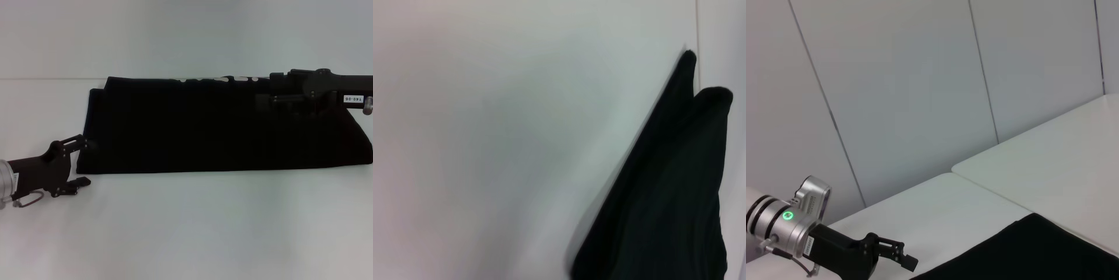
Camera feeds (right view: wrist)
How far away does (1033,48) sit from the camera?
0.920 meters

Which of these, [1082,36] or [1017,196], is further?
[1082,36]

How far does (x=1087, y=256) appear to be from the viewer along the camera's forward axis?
1.546 feet

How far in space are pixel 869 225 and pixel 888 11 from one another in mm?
454

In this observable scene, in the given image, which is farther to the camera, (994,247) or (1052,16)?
(1052,16)

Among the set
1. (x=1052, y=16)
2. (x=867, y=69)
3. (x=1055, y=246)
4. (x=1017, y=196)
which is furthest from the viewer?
(x=1052, y=16)

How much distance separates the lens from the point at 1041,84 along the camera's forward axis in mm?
960

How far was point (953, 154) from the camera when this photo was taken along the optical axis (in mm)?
917

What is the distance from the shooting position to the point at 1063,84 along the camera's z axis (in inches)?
38.82

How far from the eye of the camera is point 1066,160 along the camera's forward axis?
2.442 ft

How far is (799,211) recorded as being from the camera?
485 millimetres

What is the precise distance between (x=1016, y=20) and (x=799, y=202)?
0.667 meters

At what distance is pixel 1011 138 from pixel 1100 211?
40.9 centimetres

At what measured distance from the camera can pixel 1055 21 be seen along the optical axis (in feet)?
3.021

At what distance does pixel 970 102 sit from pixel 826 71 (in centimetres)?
35.4

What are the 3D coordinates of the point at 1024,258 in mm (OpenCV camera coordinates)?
(125, 165, 499)

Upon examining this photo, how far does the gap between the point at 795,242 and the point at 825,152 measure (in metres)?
0.366

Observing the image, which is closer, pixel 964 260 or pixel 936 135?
pixel 964 260

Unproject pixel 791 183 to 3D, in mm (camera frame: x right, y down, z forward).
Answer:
(-319, 92, 787)

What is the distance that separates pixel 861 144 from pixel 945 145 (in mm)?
215

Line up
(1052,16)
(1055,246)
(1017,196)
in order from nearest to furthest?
(1055,246), (1017,196), (1052,16)

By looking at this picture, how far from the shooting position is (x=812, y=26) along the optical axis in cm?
72.1

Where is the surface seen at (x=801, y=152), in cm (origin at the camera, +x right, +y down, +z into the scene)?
(-29.5, 2.5, 77.8)
